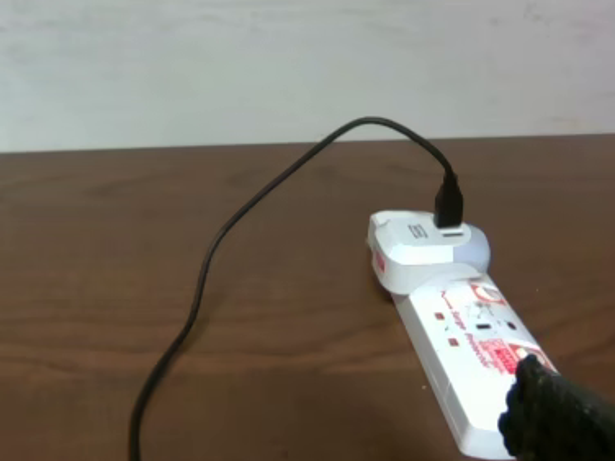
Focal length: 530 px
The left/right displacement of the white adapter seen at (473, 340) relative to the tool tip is fourteen centimetres to the right.
